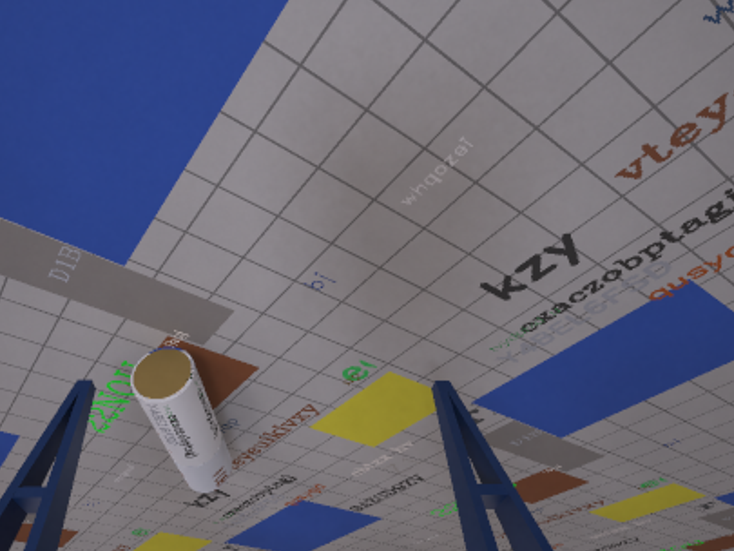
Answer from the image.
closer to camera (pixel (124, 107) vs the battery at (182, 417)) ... pixel (124, 107)
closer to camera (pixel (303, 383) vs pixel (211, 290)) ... pixel (211, 290)
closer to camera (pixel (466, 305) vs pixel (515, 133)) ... pixel (515, 133)
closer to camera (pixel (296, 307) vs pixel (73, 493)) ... pixel (296, 307)
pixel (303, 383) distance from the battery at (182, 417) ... 1.6 inches
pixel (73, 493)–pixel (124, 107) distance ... 7.7 inches
